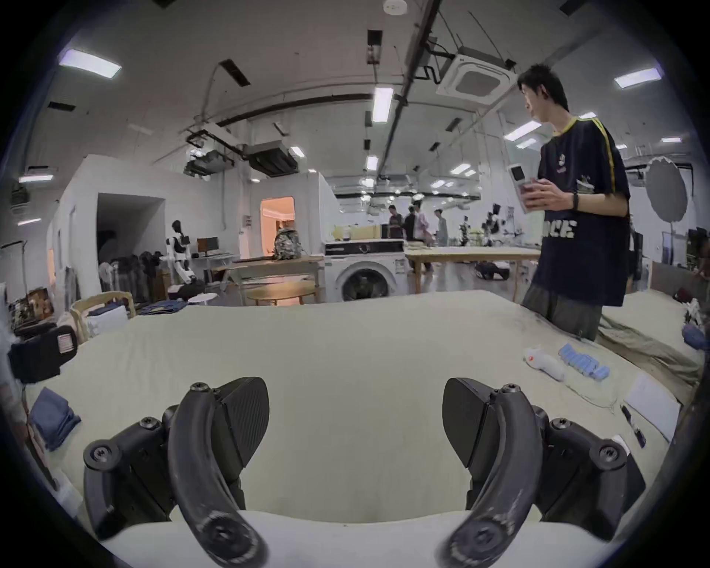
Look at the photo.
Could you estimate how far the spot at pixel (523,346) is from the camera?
About 1.5 ft.
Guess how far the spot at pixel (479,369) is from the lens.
About 1.3 ft.
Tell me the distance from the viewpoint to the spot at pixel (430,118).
About 17.6 ft.
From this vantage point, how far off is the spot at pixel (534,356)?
About 1.2 ft.
